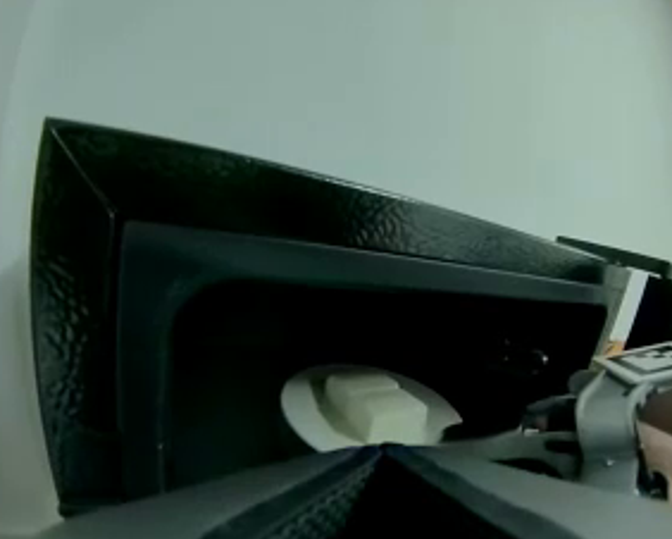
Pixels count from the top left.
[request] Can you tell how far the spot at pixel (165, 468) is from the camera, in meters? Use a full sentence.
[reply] From the lens, the spot at pixel (165, 468) is about 0.119 meters away.
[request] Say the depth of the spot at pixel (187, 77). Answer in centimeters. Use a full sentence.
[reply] From the lens, the spot at pixel (187, 77) is about 47.1 centimeters away.
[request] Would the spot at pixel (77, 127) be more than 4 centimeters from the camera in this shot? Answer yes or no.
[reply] Yes
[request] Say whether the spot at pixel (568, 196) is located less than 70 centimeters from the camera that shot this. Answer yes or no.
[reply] No
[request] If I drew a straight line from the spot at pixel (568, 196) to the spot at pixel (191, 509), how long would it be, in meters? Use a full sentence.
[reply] As the crow flies, the spot at pixel (568, 196) to the spot at pixel (191, 509) is 1.195 meters.
